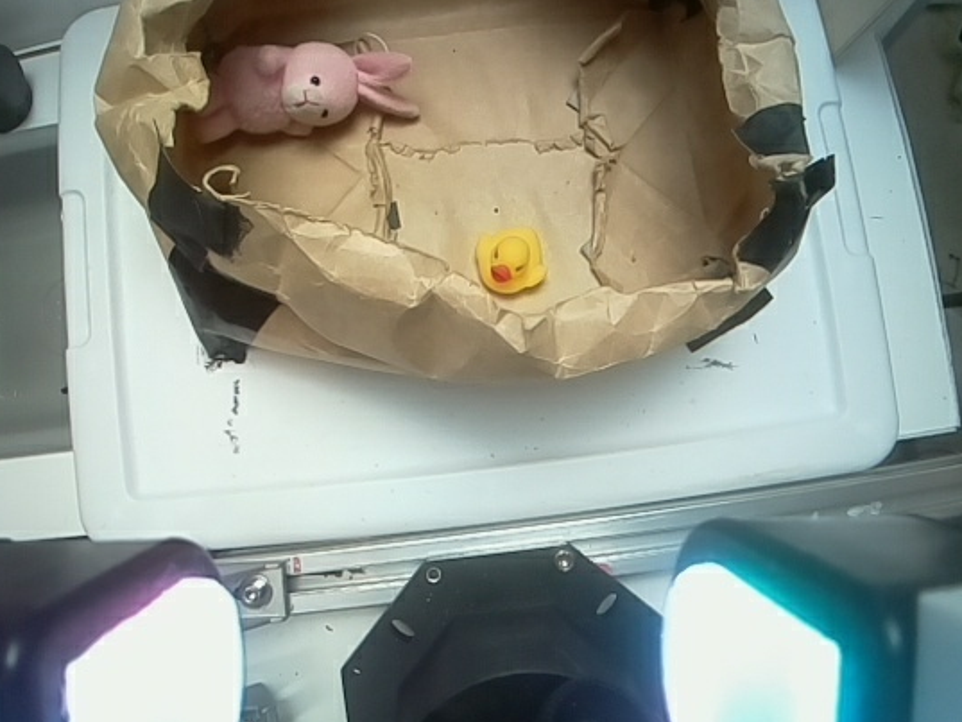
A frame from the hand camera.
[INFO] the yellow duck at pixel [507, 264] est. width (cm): 3
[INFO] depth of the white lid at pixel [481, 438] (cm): 29
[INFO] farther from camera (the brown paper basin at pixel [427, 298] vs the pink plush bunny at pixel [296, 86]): pink plush bunny
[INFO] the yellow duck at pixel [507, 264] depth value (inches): 11
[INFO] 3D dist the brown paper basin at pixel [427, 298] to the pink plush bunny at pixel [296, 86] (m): 0.15
